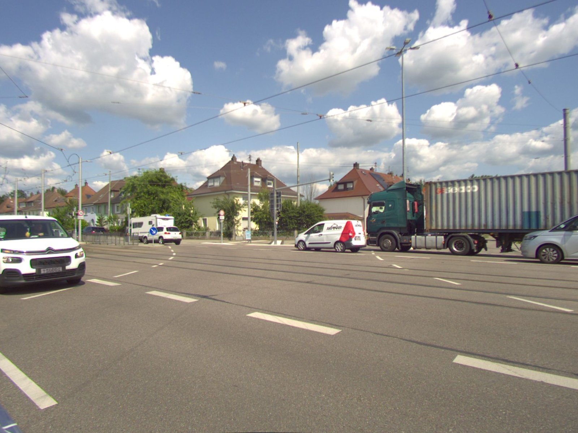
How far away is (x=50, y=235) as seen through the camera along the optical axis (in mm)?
9347

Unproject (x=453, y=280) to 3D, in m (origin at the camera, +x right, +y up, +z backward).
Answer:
(4.32, -1.65, -9.80)

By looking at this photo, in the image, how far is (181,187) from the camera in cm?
5483

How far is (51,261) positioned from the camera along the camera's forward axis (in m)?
8.32

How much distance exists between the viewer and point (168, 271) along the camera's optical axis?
11.8m

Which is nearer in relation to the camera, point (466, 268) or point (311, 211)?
point (466, 268)

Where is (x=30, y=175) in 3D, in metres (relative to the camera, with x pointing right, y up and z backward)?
(-20.96, 3.25, -27.91)

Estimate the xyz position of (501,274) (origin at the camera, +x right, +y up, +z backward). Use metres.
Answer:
(6.23, -1.66, -11.02)

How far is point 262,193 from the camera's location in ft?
140

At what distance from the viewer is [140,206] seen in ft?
159

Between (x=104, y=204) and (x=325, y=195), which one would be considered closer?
(x=325, y=195)

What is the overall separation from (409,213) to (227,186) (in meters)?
31.6

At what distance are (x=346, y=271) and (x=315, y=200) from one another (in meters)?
38.0

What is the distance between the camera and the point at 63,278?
8.87m

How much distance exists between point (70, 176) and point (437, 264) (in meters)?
29.2

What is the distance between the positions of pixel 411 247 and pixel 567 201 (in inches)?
297

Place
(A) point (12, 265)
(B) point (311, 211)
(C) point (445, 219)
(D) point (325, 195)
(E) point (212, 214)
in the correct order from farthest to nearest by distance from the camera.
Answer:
(D) point (325, 195), (E) point (212, 214), (B) point (311, 211), (C) point (445, 219), (A) point (12, 265)

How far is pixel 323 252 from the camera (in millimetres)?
20365

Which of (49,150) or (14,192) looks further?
(14,192)

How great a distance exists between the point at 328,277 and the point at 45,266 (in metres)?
7.30

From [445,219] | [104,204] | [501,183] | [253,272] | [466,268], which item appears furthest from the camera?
[104,204]

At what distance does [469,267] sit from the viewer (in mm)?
12477

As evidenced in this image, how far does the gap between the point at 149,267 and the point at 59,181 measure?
21.8 m
